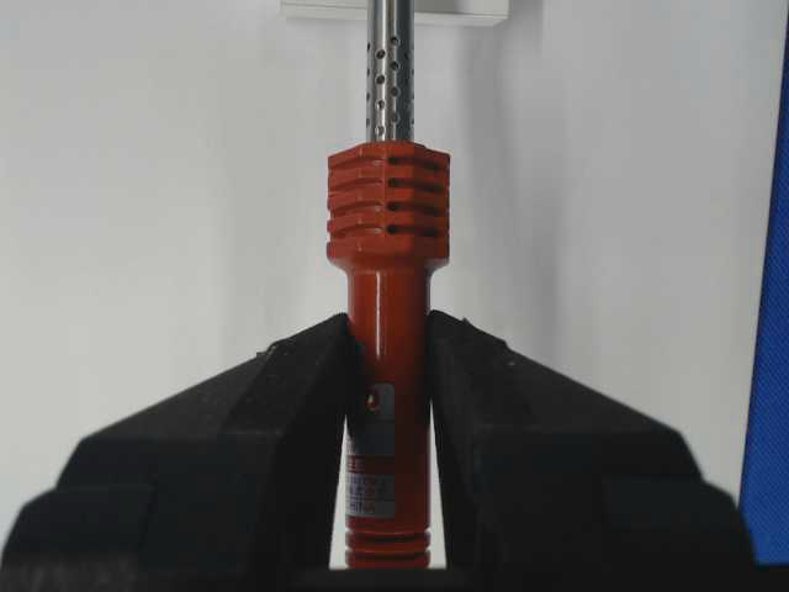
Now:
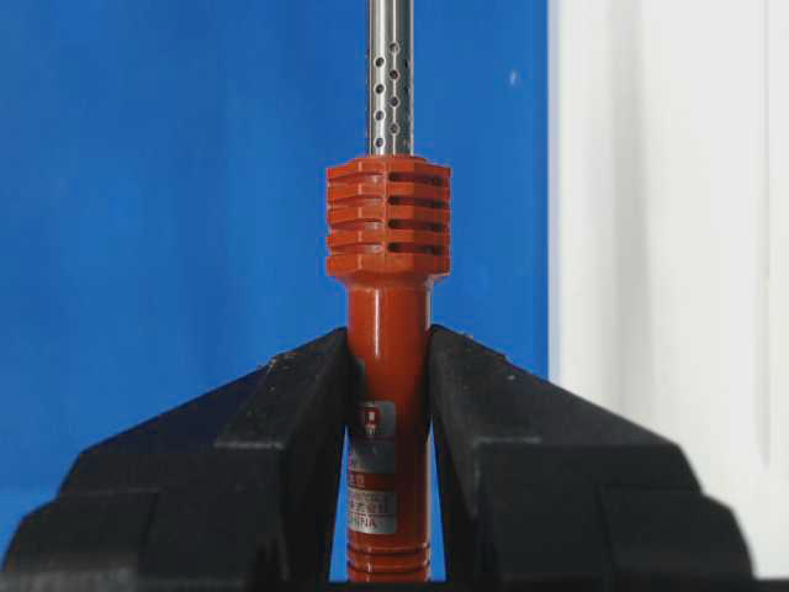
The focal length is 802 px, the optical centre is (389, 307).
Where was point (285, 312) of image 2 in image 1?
out of view
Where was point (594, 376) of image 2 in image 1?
out of view
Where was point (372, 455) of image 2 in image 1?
moved
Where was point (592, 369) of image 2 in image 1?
out of view
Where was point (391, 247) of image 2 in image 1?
moved
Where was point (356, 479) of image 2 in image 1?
moved
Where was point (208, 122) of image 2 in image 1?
out of view
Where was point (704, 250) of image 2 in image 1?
out of view
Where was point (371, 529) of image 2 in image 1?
moved
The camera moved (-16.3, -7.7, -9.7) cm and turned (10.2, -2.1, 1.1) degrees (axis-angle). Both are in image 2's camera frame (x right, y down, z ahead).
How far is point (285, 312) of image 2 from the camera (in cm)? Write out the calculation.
Match in image 1: out of view, so can't triangulate
Depth by eye ≈ 29.0 cm
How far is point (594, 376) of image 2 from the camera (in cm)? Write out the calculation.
Match in image 1: out of view, so can't triangulate
Depth by eye ≈ 30.2 cm
